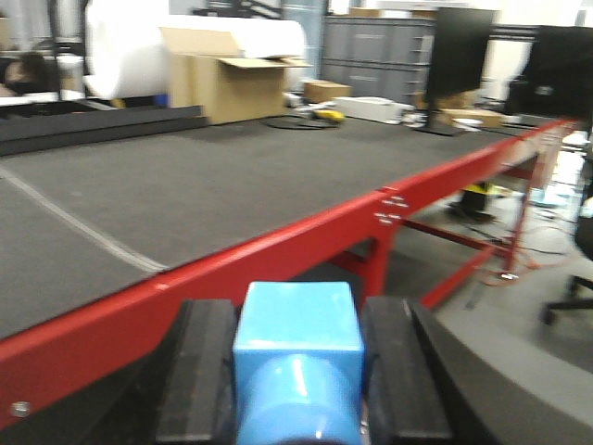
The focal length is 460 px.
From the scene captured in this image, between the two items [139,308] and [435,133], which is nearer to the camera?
[139,308]

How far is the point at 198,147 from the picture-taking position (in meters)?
1.45

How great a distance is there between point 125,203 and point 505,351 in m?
1.37

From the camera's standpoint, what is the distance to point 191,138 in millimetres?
1549

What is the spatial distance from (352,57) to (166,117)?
1.29m

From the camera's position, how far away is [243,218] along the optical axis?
36.38 inches

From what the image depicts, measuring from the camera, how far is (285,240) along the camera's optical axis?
854mm

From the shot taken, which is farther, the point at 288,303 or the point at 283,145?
the point at 283,145

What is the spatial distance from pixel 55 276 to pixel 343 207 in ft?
1.85

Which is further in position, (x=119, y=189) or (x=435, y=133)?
(x=435, y=133)

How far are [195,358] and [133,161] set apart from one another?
126.4 cm

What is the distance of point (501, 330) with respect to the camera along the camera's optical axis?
5.707 feet

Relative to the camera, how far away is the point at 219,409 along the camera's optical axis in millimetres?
81

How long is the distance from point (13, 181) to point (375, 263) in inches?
35.20

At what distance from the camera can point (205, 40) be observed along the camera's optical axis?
6.422 feet

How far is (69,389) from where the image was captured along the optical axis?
0.58 meters

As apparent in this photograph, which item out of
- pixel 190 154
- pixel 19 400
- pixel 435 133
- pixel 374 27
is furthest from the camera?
pixel 374 27

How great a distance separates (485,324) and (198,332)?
6.176 ft

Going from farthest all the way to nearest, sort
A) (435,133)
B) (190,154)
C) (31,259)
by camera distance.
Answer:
(435,133) → (190,154) → (31,259)

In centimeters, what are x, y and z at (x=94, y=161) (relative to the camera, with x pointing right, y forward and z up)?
(-54.8, 126.1, 12.6)

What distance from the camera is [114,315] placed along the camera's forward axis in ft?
2.01

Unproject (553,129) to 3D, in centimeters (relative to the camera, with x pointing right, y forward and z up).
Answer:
(116.1, 208.3, 35.5)

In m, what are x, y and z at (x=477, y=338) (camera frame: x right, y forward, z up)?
(0.665, 1.688, -0.477)
